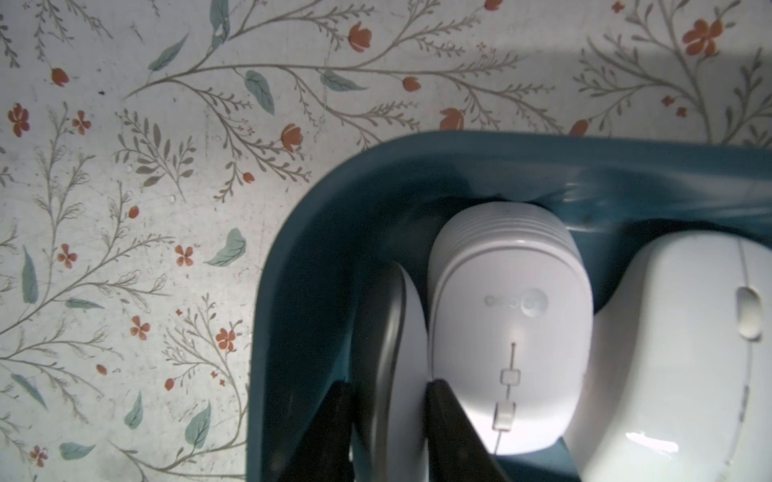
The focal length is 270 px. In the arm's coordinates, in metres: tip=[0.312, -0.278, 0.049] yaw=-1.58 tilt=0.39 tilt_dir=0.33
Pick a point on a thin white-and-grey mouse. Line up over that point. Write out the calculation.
Thin white-and-grey mouse: at (393, 333)
Where the gripper would land: (385, 393)
Error right in the image ~ 0.004 m
Error up in the image ~ 0.026 m
Image right, in the arm's axes = (cos(yaw), sin(yaw)) = (cos(-1.58), sin(-1.58)) = (-0.009, -1.000)
Image up, in the arm's axes = (-sin(yaw), cos(yaw)) = (1.000, -0.009)
Move = error right * image right + error up * image up = 0.004 * (-0.009, -1.000) + 0.026 * (1.000, -0.009) = (0.026, -0.004) m
Target = tip + move = (0.312, -0.278) + (0.026, -0.004) = (0.338, -0.282) m
Length of the move = sqrt(0.026**2 + (-0.004)**2) = 0.026 m
Already lined up (within 0.02 m)? 0.026 >= 0.02, so no
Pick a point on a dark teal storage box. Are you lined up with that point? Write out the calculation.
Dark teal storage box: at (291, 258)
Where the gripper would land: (385, 393)
Error right in the image ~ -0.021 m
Error up in the image ~ 0.048 m
Image right, in the arm's axes = (cos(yaw), sin(yaw)) = (cos(-1.58), sin(-1.58)) = (-0.009, -1.000)
Image up, in the arm's axes = (-sin(yaw), cos(yaw)) = (1.000, -0.009)
Move = error right * image right + error up * image up = -0.021 * (-0.009, -1.000) + 0.048 * (1.000, -0.009) = (0.048, 0.021) m
Target = tip + move = (0.312, -0.278) + (0.048, 0.021) = (0.360, -0.257) m
Length of the move = sqrt(0.048**2 + 0.021**2) = 0.052 m
Lined up (within 0.02 m)? 0.052 >= 0.02, so no
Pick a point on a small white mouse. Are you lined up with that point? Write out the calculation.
Small white mouse: at (509, 325)
Where the gripper would land: (385, 393)
Error right in the image ~ 0.042 m
Error up in the image ~ 0.022 m
Image right, in the arm's axes = (cos(yaw), sin(yaw)) = (cos(-1.58), sin(-1.58)) = (-0.009, -1.000)
Image up, in the arm's axes = (-sin(yaw), cos(yaw)) = (1.000, -0.009)
Move = error right * image right + error up * image up = 0.042 * (-0.009, -1.000) + 0.022 * (1.000, -0.009) = (0.022, -0.042) m
Target = tip + move = (0.312, -0.278) + (0.022, -0.042) = (0.334, -0.320) m
Length of the move = sqrt(0.022**2 + (-0.042)**2) = 0.047 m
Lined up (within 0.02 m)? 0.047 >= 0.02, so no
